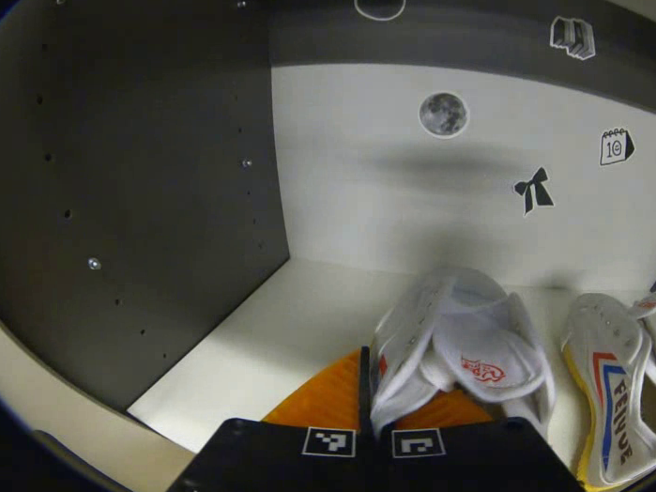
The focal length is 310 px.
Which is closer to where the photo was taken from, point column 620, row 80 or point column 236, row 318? Point column 620, row 80
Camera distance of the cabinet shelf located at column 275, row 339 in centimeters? Approximately 23.5cm
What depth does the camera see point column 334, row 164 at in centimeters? Approximately 25.9cm
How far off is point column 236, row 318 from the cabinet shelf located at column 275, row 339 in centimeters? Approximately 4.7cm
